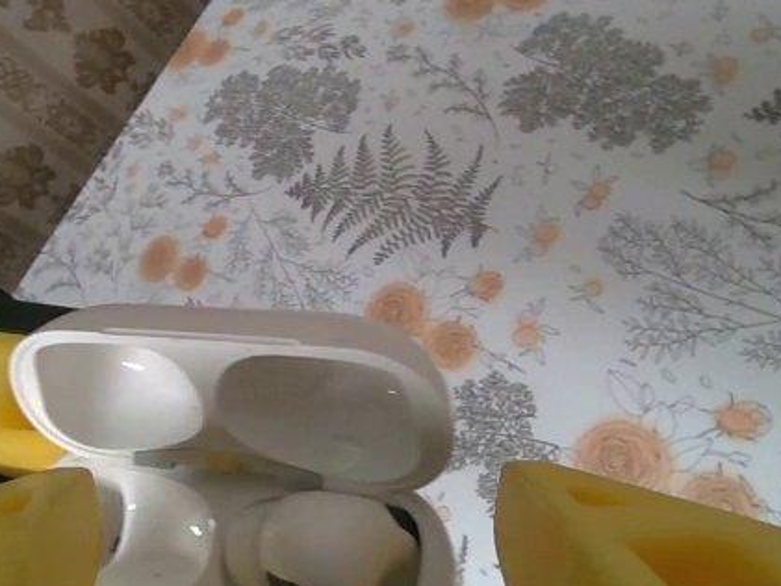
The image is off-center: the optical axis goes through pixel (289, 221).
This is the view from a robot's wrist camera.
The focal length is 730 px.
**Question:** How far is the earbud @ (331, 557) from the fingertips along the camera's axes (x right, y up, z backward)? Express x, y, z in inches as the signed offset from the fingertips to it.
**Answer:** (0.1, -0.1, 0.4)

